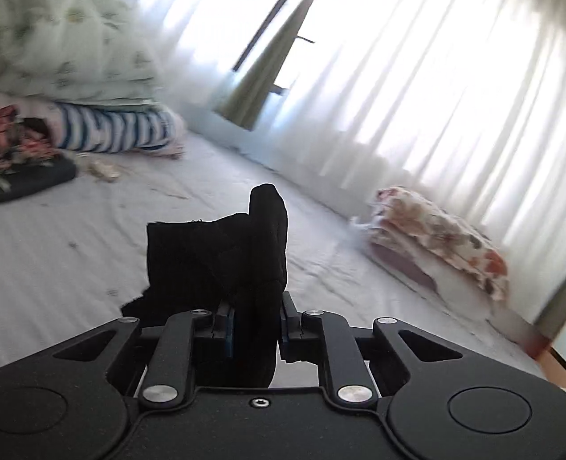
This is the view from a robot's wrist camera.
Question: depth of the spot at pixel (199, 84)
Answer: about 59.5 inches

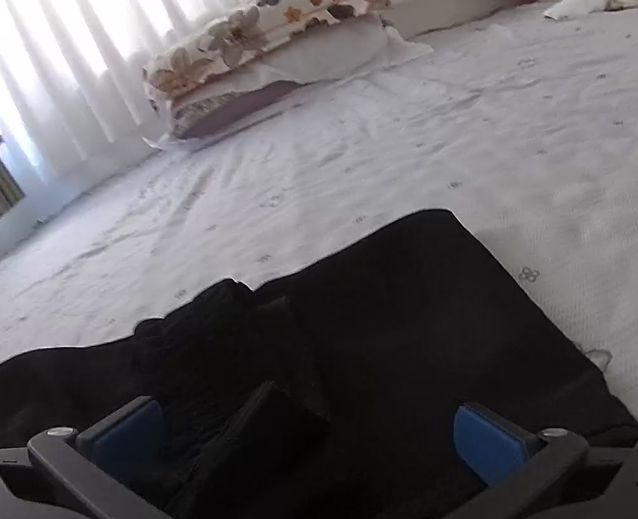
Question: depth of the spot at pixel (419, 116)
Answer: about 24.1 inches

